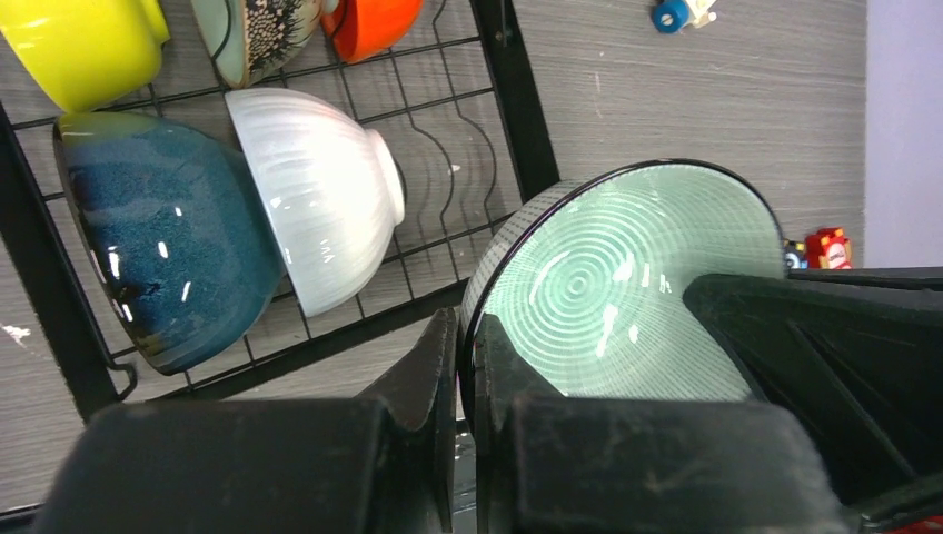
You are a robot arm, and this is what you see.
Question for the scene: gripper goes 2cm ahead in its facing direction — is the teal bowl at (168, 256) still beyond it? yes
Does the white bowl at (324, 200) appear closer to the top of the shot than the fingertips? Yes.
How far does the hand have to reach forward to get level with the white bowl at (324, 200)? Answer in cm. Roughly 7cm.
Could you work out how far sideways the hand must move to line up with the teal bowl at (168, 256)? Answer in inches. Roughly 4in to the left for the teal bowl at (168, 256).
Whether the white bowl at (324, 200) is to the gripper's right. no
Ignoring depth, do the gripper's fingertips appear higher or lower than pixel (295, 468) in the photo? In the photo, the gripper's fingertips appear higher than pixel (295, 468).
